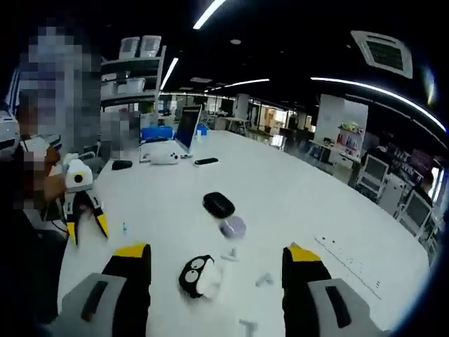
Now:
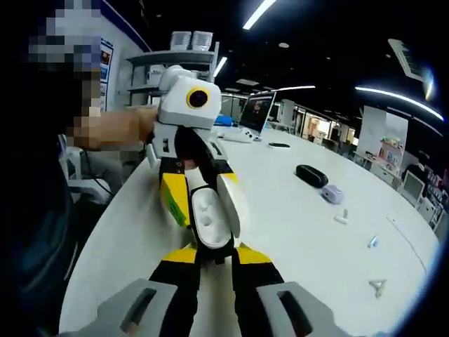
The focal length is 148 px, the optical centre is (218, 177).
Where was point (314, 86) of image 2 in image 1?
[268, 79]
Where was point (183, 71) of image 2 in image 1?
[72, 159]
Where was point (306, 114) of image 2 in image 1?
[262, 106]
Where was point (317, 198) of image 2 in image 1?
[215, 232]
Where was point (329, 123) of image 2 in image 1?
[286, 113]
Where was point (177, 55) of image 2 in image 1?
[125, 64]
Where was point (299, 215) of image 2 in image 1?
[183, 256]
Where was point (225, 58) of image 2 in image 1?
[176, 59]
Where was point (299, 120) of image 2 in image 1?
[255, 112]
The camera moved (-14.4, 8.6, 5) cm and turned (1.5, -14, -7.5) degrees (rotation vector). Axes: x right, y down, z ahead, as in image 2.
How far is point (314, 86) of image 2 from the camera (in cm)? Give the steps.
In image 1: (268, 79)
Lens distortion: too large to triangulate
Depth by eye ≈ 337.2 cm
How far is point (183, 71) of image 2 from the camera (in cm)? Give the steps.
In image 1: (72, 159)
Lens distortion: too large to triangulate
Depth by eye ≈ 15.4 cm
